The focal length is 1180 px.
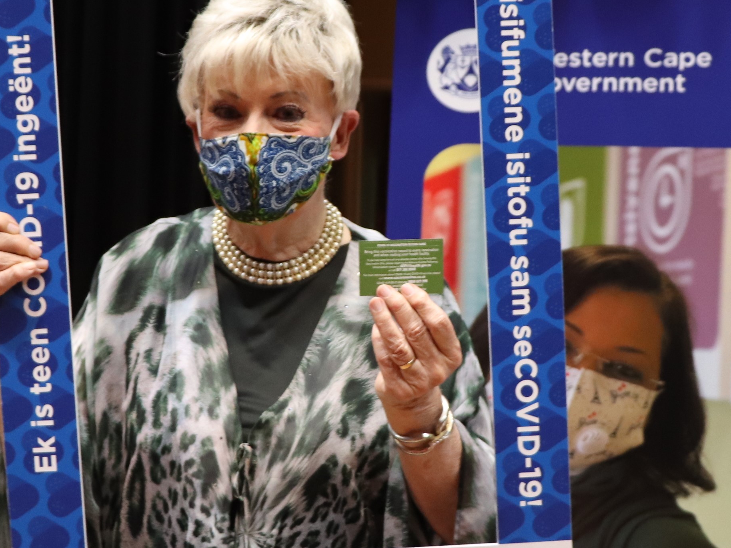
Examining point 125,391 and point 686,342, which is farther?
point 686,342

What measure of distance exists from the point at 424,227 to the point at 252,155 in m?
1.39

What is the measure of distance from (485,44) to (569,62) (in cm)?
151

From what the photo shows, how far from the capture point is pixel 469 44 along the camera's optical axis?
7.64 feet

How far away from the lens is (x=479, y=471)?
47.3 inches

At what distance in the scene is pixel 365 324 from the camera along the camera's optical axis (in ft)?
3.94

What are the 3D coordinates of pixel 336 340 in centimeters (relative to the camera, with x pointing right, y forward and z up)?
(-3, 120, -7)

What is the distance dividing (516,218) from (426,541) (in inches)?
13.3

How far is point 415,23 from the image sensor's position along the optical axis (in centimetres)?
250

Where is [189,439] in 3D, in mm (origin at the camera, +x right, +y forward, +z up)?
(-174, 1185, -164)

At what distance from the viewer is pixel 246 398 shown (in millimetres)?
1203

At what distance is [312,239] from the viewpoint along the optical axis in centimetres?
125

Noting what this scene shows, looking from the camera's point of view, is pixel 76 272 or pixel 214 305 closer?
pixel 214 305

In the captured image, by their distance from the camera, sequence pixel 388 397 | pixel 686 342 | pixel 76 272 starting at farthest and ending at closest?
pixel 76 272 → pixel 686 342 → pixel 388 397

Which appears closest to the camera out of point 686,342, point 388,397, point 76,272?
point 388,397

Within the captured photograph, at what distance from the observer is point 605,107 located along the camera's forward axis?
2608 mm

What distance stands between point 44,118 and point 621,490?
1839mm

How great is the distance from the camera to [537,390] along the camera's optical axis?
46.6 inches

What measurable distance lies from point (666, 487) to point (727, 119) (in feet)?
2.72

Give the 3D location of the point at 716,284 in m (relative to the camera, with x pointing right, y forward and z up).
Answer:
(0.79, 2.65, -0.02)

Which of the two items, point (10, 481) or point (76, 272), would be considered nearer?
point (10, 481)

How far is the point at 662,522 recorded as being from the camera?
2656mm

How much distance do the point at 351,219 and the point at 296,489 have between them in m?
0.33
